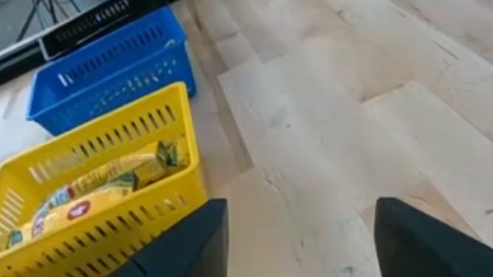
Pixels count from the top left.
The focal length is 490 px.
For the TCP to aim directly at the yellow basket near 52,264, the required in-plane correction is 13 cm left and 12 cm down.
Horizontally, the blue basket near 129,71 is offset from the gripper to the left.
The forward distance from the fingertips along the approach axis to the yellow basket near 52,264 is 15 cm.
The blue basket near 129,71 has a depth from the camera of 42 cm.
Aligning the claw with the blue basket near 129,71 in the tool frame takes 12 cm left and 4 cm down.
